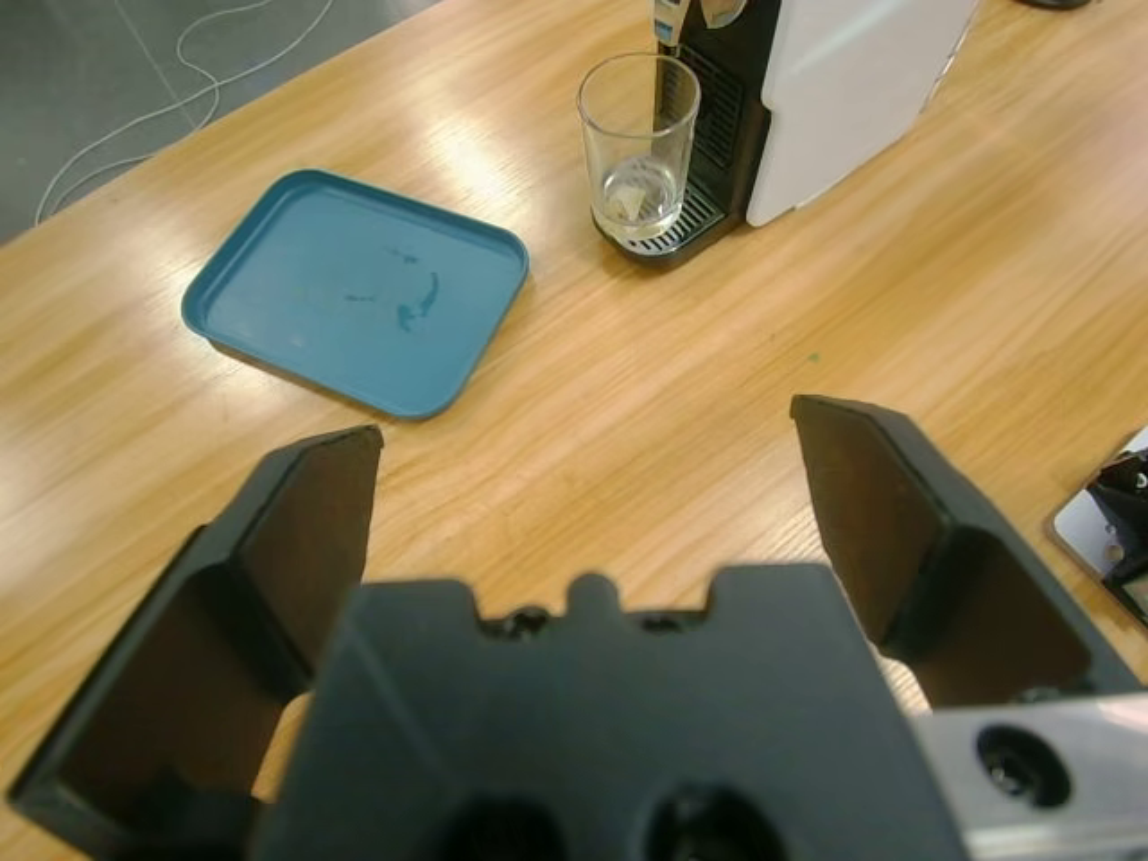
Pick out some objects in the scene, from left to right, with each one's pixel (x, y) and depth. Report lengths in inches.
- blue tray: [386, 302]; 16.0 in
- clear drinking glass: [639, 112]; 13.7 in
- black and white coffee machine: [797, 95]; 12.0 in

